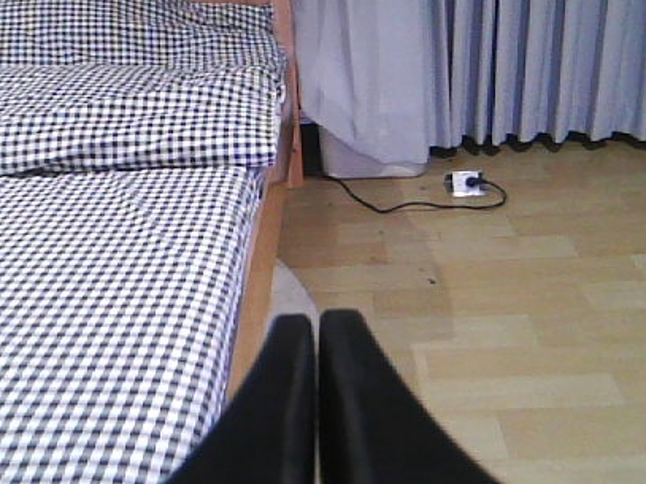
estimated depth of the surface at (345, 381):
10 cm
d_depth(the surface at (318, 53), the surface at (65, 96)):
79 cm
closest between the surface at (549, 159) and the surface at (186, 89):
The surface at (186, 89)
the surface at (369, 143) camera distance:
234 cm
